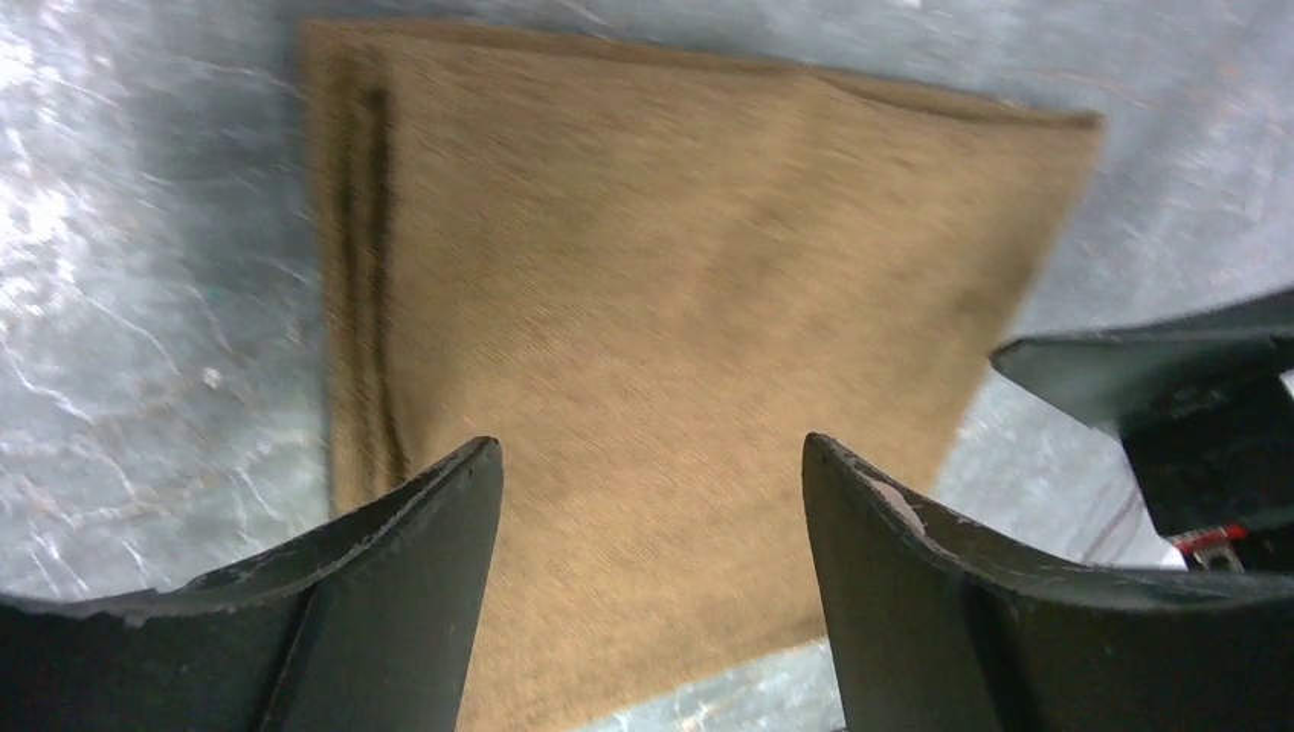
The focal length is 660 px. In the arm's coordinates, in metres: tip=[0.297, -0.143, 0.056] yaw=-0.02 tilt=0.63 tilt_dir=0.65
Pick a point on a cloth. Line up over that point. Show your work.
Cloth: at (685, 258)
Where the gripper would land: (575, 375)
Gap right in the picture ≈ 0.032 m
Gap up in the picture ≈ 0.028 m
Picture right, in the arm's axes = (cos(yaw), sin(yaw)) = (cos(-0.02), sin(-0.02)) = (1.000, -0.020)
Picture up, in the arm's axes = (-sin(yaw), cos(yaw)) = (0.020, 1.000)
Move = gap right × picture right + gap up × picture up = 0.032 × (1.000, -0.020) + 0.028 × (0.020, 1.000) = (0.033, 0.027) m
New position = tip + move = (0.297, -0.143) + (0.033, 0.027) = (0.330, -0.116) m
Distance to move = √(0.033² + 0.027²) = 0.043 m
Lined up before the move (within 0.02 m)? 0.043 ≥ 0.02, so no
